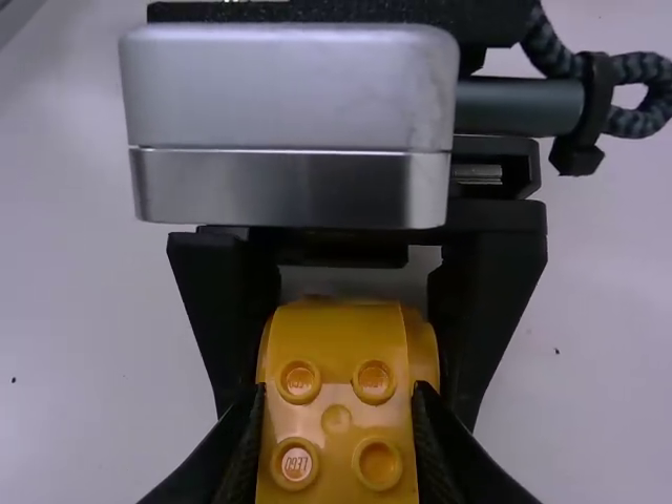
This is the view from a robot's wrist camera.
<question>Need the closer of point [386, 48] and point [279, 413] to the camera.</question>
<answer>Point [386, 48] is the nearer one.</answer>
<question>I'd like to know which is nearer the camera: point [517, 66] or the studs at [374, 381].</question>
<answer>The studs at [374, 381], it seems.</answer>
<question>Which is the far one, point [92, 315] or point [314, 339]?</question>
<answer>Point [92, 315] is deeper.</answer>
